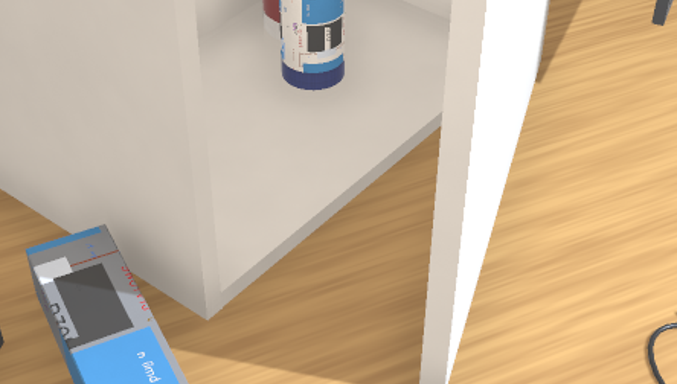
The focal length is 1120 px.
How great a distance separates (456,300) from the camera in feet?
1.855

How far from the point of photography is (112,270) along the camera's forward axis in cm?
62.4

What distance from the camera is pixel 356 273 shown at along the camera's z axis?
0.679 m

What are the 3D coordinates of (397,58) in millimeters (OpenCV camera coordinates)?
(44, -99, 832)

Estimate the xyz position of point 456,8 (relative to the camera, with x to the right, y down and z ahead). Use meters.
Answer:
(0.047, -0.073, 0.448)

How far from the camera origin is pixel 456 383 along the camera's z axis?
0.615 meters

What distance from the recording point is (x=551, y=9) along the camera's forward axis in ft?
2.981

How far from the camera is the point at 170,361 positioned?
57.4 cm

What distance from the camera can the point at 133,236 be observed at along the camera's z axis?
654 millimetres

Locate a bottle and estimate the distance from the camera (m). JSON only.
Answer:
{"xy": [311, 0], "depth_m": 0.752}

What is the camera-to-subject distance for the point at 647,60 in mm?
855
